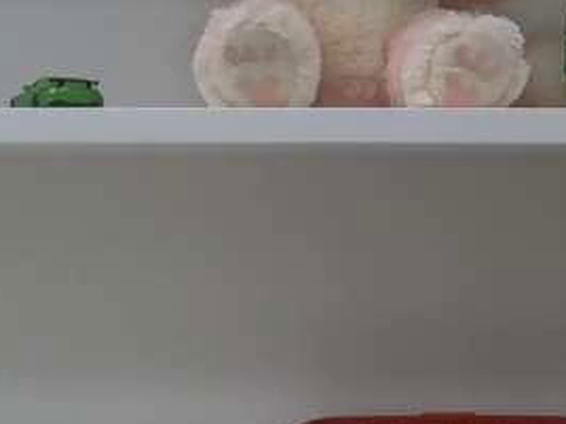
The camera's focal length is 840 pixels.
(1) Distance, the spot at [495, 243] to the spot at [476, 416] (millimetres)? Reply in plain English.
Solution: I get 143 mm.
(2) How far is the spot at [562, 351] to the spot at [262, 228] (millimetres)? Reply in plain English.
Solution: I'd say 266 mm.
(3) Distance from camera: which is greater, the spot at [279, 66] or the spot at [495, 243]? Reply in plain English.
Solution: The spot at [495, 243], I'd say.
(4) How far does the spot at [476, 416] lie from the point of view of this shot (millimetres)? Reply in plain English.
Solution: I'd say 657 mm.
(5) From the camera, how far is the spot at [562, 351] (millimetres)? Reply in plain English.
Solution: Roughly 656 mm from the viewpoint.
(6) How far away from the viewer does the spot at [423, 245] sit (millimetres)? Reply in plain English.
Solution: I'd estimate 669 mm.
